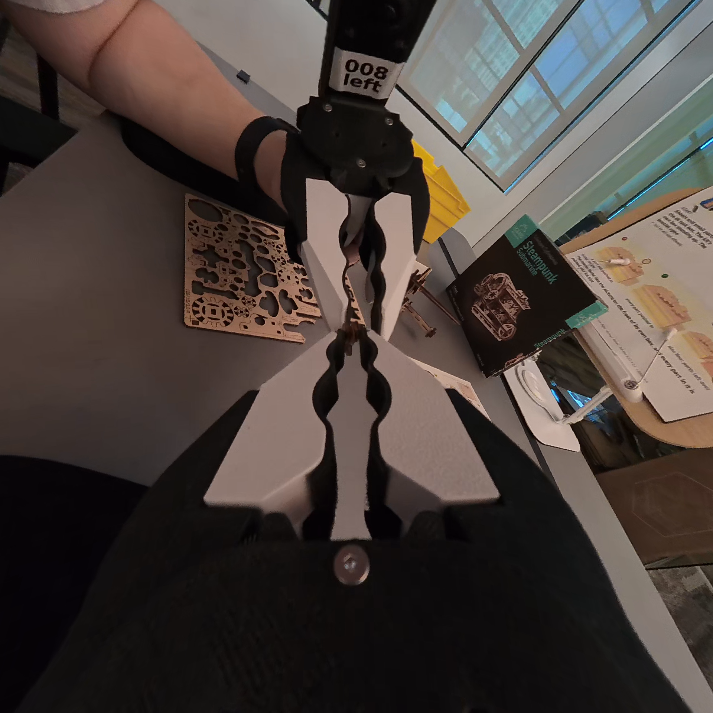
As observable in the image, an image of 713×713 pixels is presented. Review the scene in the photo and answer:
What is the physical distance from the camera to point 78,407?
0.16 m

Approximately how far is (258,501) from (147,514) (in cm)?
2.2

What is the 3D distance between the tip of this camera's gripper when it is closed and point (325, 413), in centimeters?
5.9

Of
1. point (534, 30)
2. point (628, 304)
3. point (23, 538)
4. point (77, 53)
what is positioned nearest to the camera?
point (23, 538)

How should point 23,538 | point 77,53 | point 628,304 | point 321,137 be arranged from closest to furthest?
point 23,538 → point 321,137 → point 77,53 → point 628,304

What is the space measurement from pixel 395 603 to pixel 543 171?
388.7 centimetres

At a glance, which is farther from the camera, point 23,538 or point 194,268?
point 194,268

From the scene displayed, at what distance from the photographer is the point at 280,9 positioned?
1.91 meters

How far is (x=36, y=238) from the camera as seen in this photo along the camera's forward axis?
0.632 feet

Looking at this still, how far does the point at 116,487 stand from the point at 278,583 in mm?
136

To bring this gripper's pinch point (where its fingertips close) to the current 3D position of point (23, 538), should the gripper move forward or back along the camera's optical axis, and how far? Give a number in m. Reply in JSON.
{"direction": "back", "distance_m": 0.041}

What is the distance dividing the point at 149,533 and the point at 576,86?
12.630 feet

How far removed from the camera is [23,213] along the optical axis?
19.7 cm

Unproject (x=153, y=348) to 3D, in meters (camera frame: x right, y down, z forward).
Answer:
(-0.134, -0.005, 0.198)

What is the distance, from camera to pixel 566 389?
10.361ft

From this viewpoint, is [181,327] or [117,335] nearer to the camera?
[117,335]

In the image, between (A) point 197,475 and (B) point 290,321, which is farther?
(B) point 290,321

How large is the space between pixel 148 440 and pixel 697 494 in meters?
2.87

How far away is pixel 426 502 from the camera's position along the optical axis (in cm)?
6.5

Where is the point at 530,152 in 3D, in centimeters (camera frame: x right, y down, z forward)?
(166.2, -195.8, 286.5)

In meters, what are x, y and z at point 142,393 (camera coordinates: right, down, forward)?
(-0.128, 0.022, 0.180)

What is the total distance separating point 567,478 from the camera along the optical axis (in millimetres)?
441

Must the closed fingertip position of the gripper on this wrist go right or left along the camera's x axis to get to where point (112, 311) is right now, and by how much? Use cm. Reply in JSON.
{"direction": "left", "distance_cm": 15.8}

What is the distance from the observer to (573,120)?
268.8cm

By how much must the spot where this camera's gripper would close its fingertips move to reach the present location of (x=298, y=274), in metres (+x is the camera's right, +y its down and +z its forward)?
(-0.062, -0.077, 0.175)

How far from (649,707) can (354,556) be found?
0.139ft

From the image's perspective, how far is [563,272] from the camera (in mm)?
395
